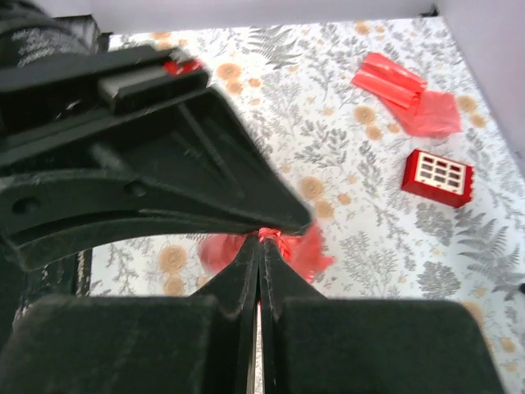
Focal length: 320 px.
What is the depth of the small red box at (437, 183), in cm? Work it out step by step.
Physical span ≈ 6.8 cm
Opposite edges: (433, 199), (445, 158)
Span in pixels = sqrt((445 - 433)^2 + (199 - 158)^2) = 43 px
Depth = focal length * physical span / span in pixels = 320 * 6.8 / 43 = 50.6 cm
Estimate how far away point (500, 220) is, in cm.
50.9
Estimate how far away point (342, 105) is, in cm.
58.6
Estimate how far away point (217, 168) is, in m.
0.141
